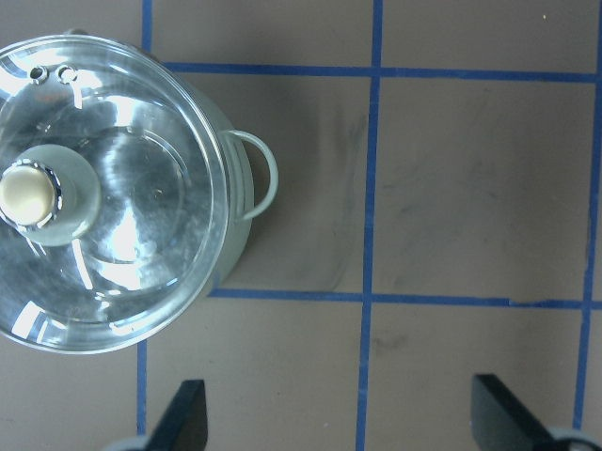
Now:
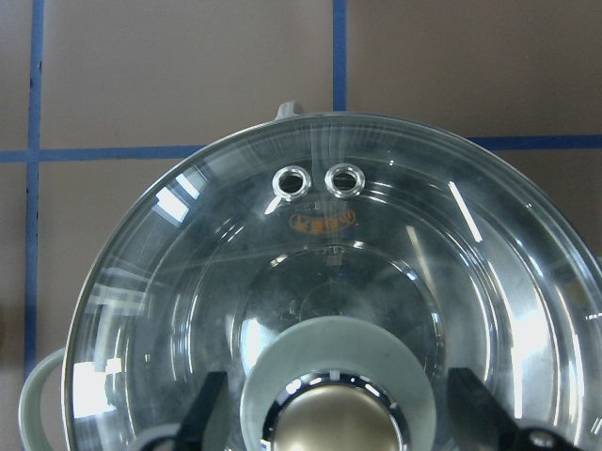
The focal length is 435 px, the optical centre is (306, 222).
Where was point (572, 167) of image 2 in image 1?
[305, 89]
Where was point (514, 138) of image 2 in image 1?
[267, 66]
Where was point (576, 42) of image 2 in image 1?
out of view
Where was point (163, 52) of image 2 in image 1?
out of view
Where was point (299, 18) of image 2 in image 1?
out of view
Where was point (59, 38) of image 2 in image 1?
out of view
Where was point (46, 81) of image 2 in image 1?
out of view
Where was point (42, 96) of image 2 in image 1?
out of view
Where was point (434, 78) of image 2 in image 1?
[214, 19]
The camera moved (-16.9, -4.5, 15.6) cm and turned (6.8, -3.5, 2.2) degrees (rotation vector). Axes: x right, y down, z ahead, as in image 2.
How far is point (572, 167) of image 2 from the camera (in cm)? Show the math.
Same point in image 1: (305, 89)
Lens distortion: small
With the camera's turn undone = (305, 89) rotated by (-6.8, 3.5, -2.2) degrees = (327, 143)
Parallax in x = 327 - 572 = -245 px
Pixels from centre = 327 - 306 = 21 px
Depth = (focal length · move right - pixels from centre · move ahead) / parallax = (435 · (-16.9) - 21 · 15.6) / (-245) = (-7351.5 - 327.6) / (-245) = -7679.1 / (-245) = 31.3 cm
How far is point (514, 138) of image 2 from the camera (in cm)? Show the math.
Same point in image 1: (267, 66)
Lens distortion: small
With the camera's turn undone = (267, 66) rotated by (-6.8, 3.5, -2.2) degrees = (290, 124)
Parallax in x = 290 - 514 = -224 px
Pixels from centre = 290 - 306 = -16 px
Depth = (focal length · move right - pixels from centre · move ahead) / parallax = (435 · (-16.9) - (-16) · 15.6) / (-224) = (-7351.5 - (-249.6)) / (-224) = -7101.9 / (-224) = 31.7 cm
